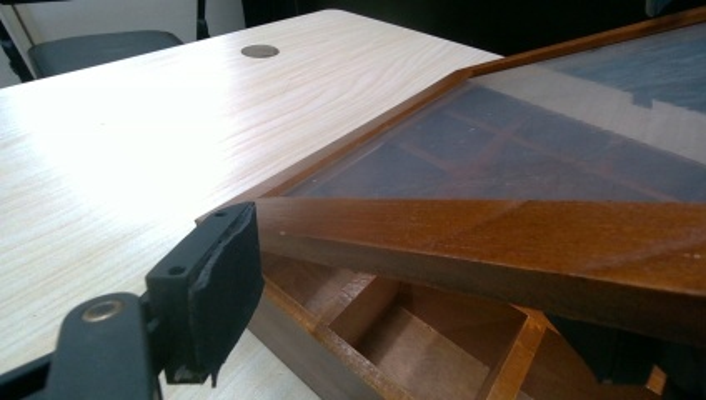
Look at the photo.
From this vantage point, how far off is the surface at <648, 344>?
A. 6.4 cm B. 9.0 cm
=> A.
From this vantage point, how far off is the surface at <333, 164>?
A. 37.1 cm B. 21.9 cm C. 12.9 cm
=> B.
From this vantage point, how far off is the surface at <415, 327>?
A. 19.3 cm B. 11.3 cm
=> A.
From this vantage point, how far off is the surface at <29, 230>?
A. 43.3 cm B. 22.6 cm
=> B.
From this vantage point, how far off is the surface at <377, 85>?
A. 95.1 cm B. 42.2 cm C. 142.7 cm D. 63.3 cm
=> B.
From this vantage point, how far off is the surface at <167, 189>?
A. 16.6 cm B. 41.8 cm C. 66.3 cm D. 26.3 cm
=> D.
